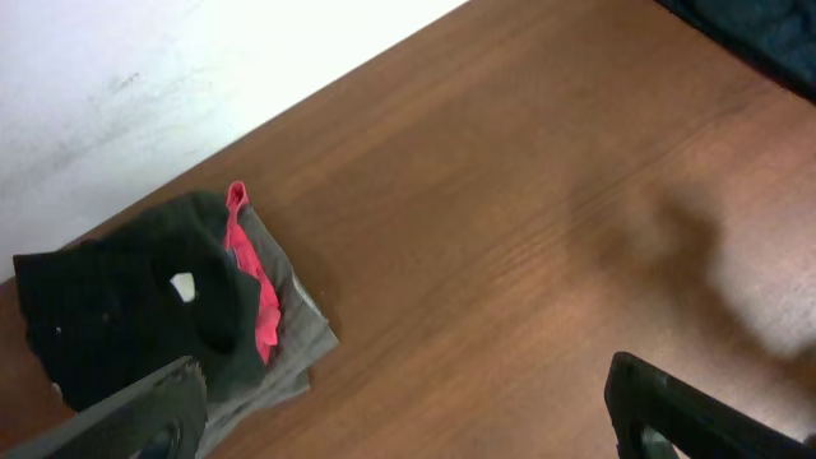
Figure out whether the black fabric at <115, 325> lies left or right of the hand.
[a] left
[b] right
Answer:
a
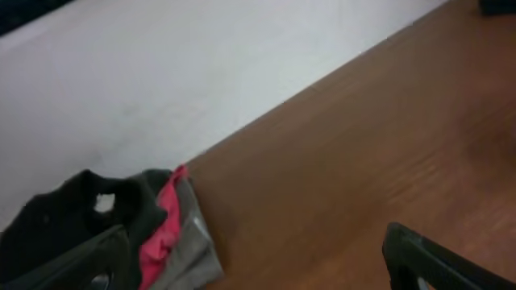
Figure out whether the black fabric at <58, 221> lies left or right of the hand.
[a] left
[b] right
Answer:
a
